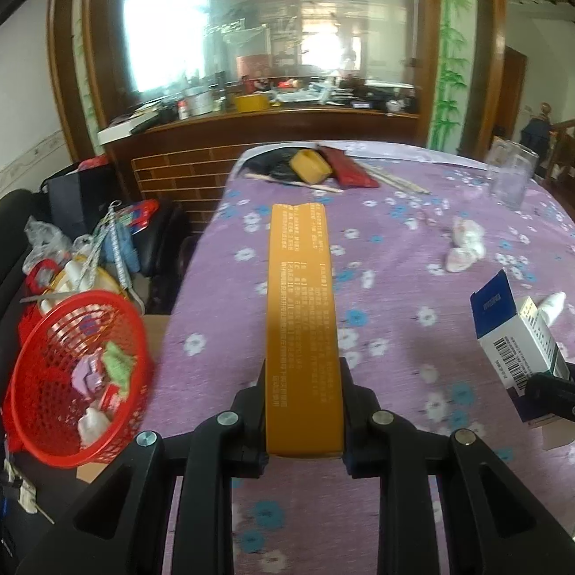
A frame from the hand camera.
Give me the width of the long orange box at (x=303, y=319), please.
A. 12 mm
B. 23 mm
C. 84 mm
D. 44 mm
B.

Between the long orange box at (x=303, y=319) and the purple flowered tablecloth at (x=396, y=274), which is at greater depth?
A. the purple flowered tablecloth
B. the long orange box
A.

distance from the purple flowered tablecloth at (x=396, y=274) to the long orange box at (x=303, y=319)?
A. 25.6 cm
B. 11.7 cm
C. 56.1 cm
A.

